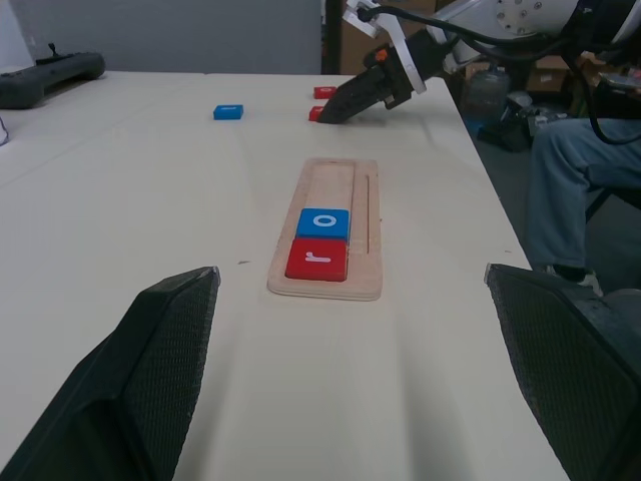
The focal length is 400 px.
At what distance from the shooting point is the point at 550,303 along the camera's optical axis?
7.7 centimetres

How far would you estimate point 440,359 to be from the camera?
0.576ft

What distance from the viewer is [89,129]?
0.429m

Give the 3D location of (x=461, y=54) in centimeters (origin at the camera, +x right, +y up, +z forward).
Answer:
(13.7, 18.3, 38.4)

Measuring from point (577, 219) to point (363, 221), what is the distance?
3.063 ft

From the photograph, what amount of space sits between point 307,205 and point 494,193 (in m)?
0.147

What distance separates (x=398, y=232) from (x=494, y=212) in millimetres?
78

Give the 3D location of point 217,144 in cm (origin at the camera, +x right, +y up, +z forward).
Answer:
(-10.2, 9.6, 39.0)

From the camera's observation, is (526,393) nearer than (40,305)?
Yes

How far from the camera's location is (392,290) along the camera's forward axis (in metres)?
0.214

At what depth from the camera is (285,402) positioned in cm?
15.7

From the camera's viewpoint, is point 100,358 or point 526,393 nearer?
point 100,358

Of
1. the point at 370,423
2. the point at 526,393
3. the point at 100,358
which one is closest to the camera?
the point at 100,358

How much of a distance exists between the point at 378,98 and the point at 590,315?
0.384 metres

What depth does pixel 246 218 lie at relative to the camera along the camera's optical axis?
0.898 feet

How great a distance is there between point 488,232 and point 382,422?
0.160 m

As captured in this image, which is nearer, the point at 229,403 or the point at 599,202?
the point at 229,403

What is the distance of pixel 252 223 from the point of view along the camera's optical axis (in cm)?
26.9

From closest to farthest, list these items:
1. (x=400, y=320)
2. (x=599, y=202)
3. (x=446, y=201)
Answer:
1. (x=400, y=320)
2. (x=446, y=201)
3. (x=599, y=202)

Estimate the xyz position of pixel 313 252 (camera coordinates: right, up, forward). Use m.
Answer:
(-0.004, -0.006, 0.228)

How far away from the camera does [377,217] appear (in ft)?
0.881

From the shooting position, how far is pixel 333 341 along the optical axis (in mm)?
184

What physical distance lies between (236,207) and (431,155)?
0.189 m
